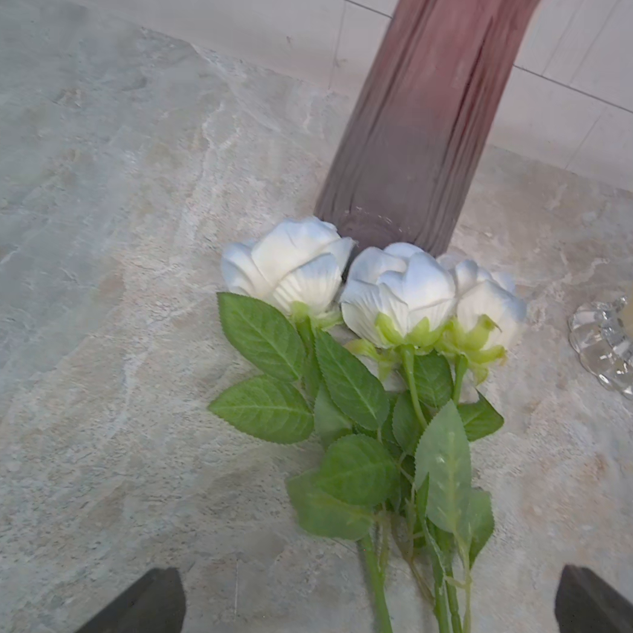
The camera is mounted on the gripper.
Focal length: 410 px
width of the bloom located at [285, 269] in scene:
56 mm.
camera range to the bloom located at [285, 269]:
221 mm.
